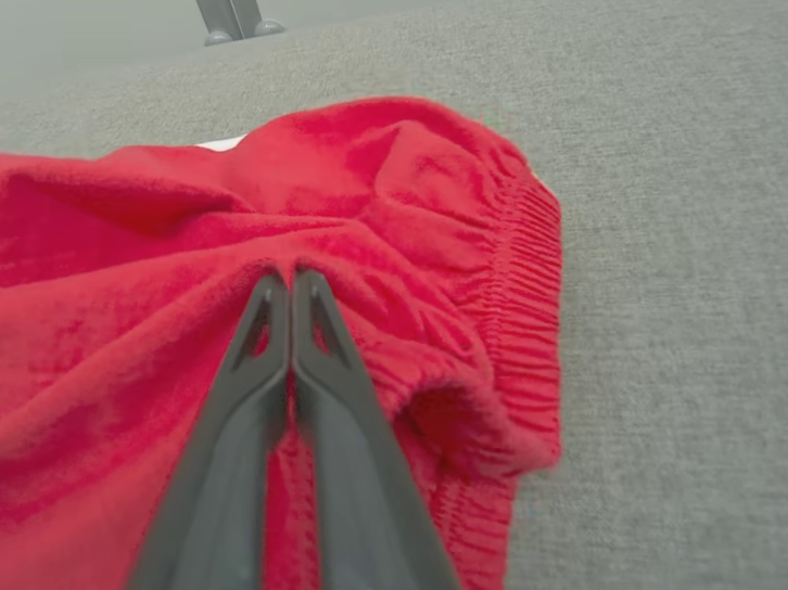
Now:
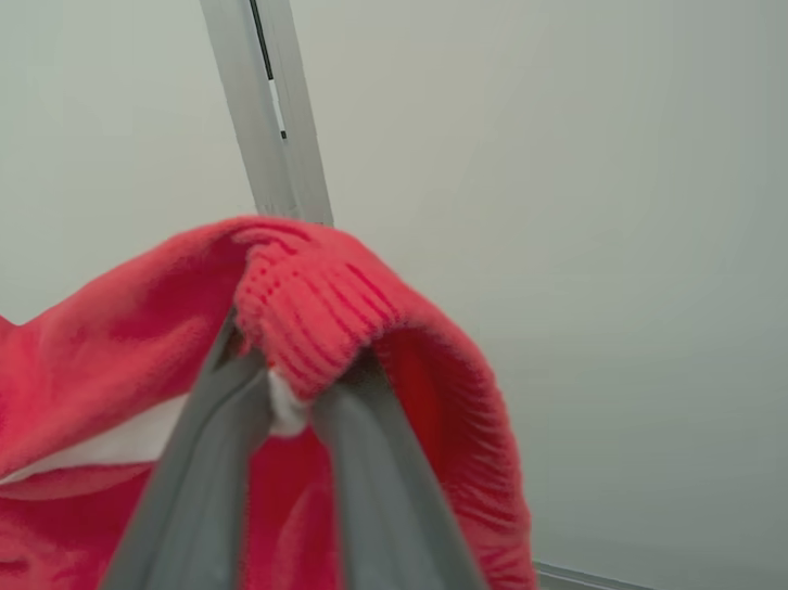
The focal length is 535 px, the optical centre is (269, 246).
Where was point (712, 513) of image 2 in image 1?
out of view
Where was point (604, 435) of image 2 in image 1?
out of view
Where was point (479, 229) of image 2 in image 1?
out of view
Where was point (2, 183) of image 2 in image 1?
out of view
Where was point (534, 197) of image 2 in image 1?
out of view
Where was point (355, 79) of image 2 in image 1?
out of view
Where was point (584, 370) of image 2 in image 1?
out of view
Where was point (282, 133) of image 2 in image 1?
out of view
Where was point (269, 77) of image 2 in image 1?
out of view
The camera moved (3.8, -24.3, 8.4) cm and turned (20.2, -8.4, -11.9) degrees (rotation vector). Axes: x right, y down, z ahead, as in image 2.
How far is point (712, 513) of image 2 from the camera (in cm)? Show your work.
Same point in image 1: out of view, so can't triangulate
Depth: about 45.4 cm
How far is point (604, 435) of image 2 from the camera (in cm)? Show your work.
Same point in image 1: out of view, so can't triangulate
Depth: about 46.8 cm
